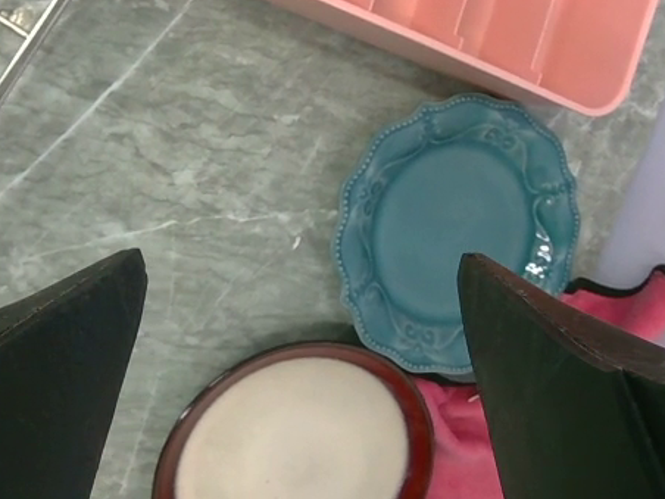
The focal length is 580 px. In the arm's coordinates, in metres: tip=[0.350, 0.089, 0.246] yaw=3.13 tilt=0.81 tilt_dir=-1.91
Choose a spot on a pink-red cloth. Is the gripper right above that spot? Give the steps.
Pink-red cloth: pixel (465, 496)
Going straight down, the gripper lands at: (199, 178)
Gap right in the picture ≈ 0.193 m
Gap up in the picture ≈ -0.251 m
Picture right, in the arm's axes = (cos(yaw), sin(yaw)) = (cos(3.13), sin(3.13)) = (-1.000, 0.012)
Picture up, in the arm's axes = (-sin(yaw), cos(yaw)) = (-0.012, -1.000)
Move = gap right × picture right + gap up × picture up = 0.193 × (-1.000, 0.012) + (-0.251) × (-0.012, -1.000) = (-0.190, 0.253) m
New position = tip + move = (0.350, 0.089) + (-0.190, 0.253) = (0.160, 0.342) m
Length of the move = √((-0.190)² + 0.253²) = 0.316 m
Lined up (within 0.02 m)? 0.316 ≥ 0.02, so no
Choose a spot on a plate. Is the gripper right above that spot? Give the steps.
Plate: pixel (465, 177)
Going straight down, the gripper lands at: (199, 178)
Gap right in the picture ≈ 0.193 m
Gap up in the picture ≈ -0.005 m
Picture right, in the arm's axes = (cos(yaw), sin(yaw)) = (cos(3.13), sin(3.13)) = (-1.000, 0.012)
Picture up, in the arm's axes = (-sin(yaw), cos(yaw)) = (-0.012, -1.000)
Move = gap right × picture right + gap up × picture up = 0.193 × (-1.000, 0.012) + (-0.005) × (-0.012, -1.000) = (-0.193, 0.007) m
New position = tip + move = (0.350, 0.089) + (-0.193, 0.007) = (0.157, 0.096) m
Length of the move = √((-0.193)² + 0.007²) = 0.193 m
Lined up (within 0.02 m)? 0.193 ≥ 0.02, so no
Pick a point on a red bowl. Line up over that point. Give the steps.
Red bowl: pixel (414, 486)
Going straight down, the gripper lands at: (199, 178)
Gap right in the picture ≈ 0.152 m
Gap up in the picture ≈ -0.237 m
Picture right, in the arm's axes = (cos(yaw), sin(yaw)) = (cos(3.13), sin(3.13)) = (-1.000, 0.012)
Picture up, in the arm's axes = (-sin(yaw), cos(yaw)) = (-0.012, -1.000)
Move = gap right × picture right + gap up × picture up = 0.152 × (-1.000, 0.012) + (-0.237) × (-0.012, -1.000) = (-0.149, 0.239) m
New position = tip + move = (0.350, 0.089) + (-0.149, 0.239) = (0.201, 0.328) m
Length of the move = √((-0.149)² + 0.239²) = 0.282 m
Already lined up (within 0.02 m)? 0.282 ≥ 0.02, so no
